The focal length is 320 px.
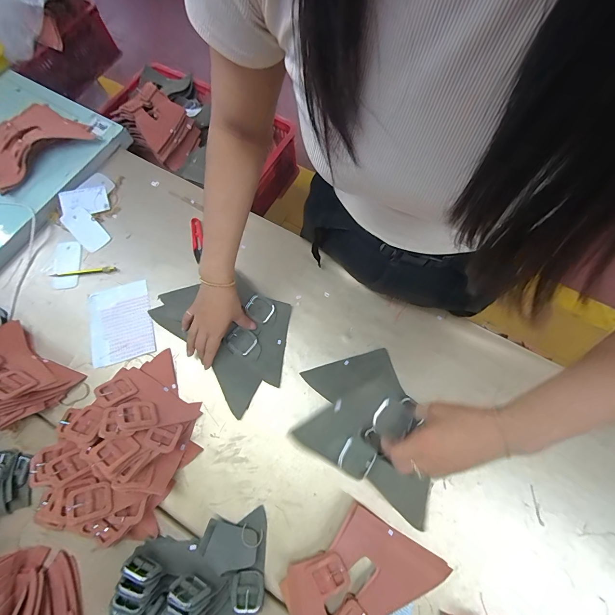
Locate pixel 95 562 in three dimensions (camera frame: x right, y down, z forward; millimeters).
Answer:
(-322, 387, 479)

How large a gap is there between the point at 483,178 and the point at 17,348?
73.1 centimetres

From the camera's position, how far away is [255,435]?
0.526 m

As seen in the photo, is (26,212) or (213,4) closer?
(213,4)

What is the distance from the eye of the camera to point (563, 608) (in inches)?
17.18

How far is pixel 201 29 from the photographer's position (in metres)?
0.261

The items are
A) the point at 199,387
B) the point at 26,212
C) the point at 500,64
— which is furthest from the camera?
the point at 26,212

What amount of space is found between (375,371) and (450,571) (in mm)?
295

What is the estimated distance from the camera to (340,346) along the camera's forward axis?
57.3cm

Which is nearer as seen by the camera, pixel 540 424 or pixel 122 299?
pixel 540 424

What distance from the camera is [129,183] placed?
0.694m

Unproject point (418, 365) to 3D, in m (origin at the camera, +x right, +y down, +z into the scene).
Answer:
(0.202, 0.105, 0.573)

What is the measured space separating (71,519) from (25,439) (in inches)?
7.87

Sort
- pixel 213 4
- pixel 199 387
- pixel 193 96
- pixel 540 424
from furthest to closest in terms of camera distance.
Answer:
pixel 193 96 → pixel 199 387 → pixel 540 424 → pixel 213 4

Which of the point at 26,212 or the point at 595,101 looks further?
the point at 26,212

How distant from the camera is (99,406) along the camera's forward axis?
48.8 centimetres

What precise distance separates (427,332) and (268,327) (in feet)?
0.957

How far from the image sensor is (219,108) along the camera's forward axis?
0.365 m

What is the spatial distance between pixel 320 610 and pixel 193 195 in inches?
29.14

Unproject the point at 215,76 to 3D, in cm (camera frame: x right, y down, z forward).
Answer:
(-10.0, -24.9, 34.2)

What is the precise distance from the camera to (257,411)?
1.767 feet

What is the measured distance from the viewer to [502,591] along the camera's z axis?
44.7cm

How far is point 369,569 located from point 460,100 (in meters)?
0.575
